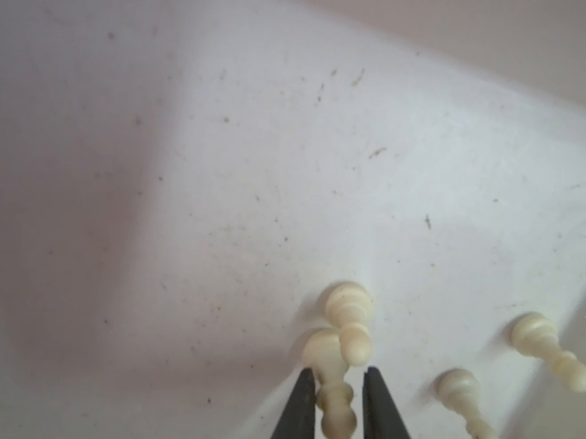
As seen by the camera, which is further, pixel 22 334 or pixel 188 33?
pixel 22 334

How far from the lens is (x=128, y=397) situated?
0.122 m

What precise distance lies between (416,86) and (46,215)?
0.113 metres

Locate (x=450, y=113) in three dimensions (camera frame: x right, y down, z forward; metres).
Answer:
(0.046, -0.028, 0.080)

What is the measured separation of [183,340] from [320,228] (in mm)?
62

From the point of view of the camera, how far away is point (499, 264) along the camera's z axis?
0.303 ft

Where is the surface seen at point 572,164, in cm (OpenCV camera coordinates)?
(8.7, -1.6, 8.1)

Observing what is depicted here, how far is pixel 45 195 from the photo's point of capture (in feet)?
0.322

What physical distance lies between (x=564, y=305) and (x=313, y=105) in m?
0.112

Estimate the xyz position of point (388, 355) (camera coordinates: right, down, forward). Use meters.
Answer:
(0.036, 0.048, 0.107)

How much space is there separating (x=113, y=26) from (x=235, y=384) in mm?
111

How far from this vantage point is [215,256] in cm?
10.0

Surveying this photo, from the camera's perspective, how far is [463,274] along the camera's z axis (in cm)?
9.5

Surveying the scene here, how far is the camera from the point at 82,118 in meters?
0.090

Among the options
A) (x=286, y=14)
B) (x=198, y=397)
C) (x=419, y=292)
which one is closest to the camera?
(x=286, y=14)

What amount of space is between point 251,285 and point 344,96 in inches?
2.47

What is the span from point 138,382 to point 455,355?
0.118 meters

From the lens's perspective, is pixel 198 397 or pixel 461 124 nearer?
pixel 461 124

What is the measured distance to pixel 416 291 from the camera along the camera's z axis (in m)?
0.098

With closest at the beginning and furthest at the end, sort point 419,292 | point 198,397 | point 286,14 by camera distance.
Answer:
point 286,14
point 419,292
point 198,397

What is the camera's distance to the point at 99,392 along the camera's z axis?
0.122m

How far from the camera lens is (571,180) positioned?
0.082 meters

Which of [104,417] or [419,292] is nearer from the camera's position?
[419,292]
